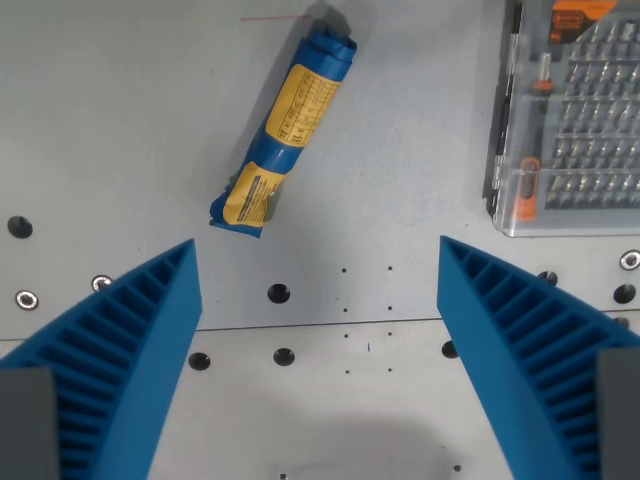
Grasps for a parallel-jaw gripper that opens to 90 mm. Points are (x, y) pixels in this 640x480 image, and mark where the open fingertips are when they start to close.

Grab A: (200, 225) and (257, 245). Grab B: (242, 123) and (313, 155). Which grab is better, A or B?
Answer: B

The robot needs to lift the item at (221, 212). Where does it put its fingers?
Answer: [[244, 116], [315, 151]]

